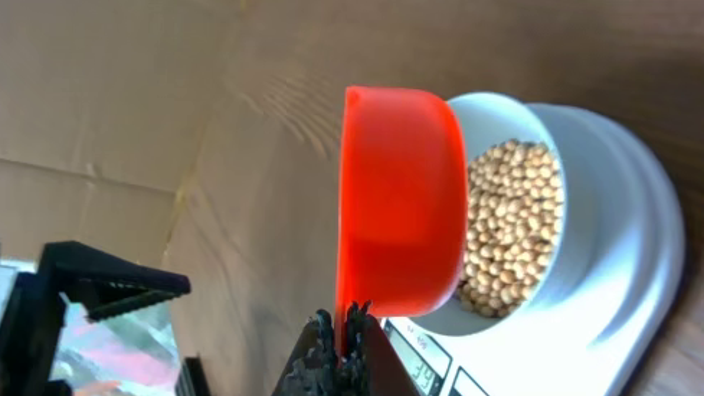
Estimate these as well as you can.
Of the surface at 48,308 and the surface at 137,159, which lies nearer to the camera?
the surface at 48,308
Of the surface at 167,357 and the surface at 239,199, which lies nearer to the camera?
the surface at 239,199
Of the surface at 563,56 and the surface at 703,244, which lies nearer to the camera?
the surface at 703,244
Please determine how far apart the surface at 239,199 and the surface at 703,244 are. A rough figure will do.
approximately 58 centimetres
